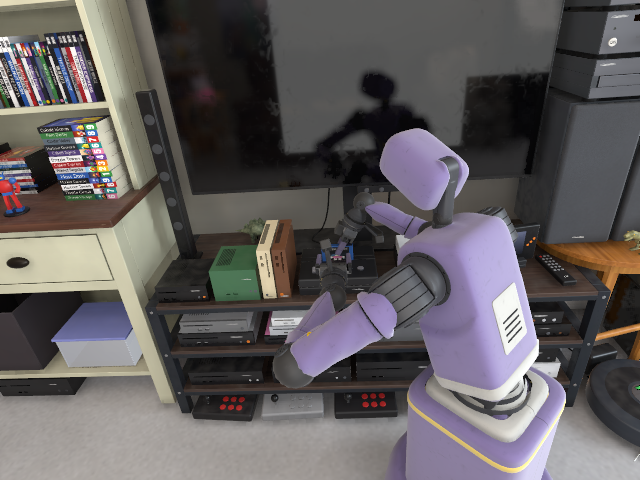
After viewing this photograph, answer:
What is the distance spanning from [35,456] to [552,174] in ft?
6.29

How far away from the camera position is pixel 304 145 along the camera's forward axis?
4.265 feet

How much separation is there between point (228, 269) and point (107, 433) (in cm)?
80.2

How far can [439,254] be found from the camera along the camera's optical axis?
72.1 cm

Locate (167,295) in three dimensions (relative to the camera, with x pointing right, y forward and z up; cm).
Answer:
(-47.0, 126.0, -17.1)

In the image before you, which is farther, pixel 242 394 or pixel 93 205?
pixel 242 394

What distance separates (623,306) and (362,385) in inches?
42.52

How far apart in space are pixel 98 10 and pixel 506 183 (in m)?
1.48

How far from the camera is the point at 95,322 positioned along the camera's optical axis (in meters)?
1.52

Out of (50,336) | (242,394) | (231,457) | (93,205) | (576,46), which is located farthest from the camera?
(50,336)

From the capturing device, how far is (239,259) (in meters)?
1.26

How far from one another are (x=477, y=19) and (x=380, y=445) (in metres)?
1.31

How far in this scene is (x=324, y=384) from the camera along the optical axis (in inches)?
55.51

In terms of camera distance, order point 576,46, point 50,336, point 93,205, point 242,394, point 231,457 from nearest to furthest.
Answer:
point 576,46 < point 93,205 < point 231,457 < point 242,394 < point 50,336

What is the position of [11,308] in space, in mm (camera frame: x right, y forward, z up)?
(-1318, 1746, -293)

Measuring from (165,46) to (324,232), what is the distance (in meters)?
0.81

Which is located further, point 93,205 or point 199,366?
point 199,366

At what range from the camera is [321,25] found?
1.13 metres

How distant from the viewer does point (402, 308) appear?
2.231 feet

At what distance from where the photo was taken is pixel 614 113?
3.617ft

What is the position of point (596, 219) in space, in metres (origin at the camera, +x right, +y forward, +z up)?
(0.849, 1.255, 0.063)

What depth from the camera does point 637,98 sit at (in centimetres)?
110.6

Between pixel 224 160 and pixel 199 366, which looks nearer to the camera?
pixel 224 160
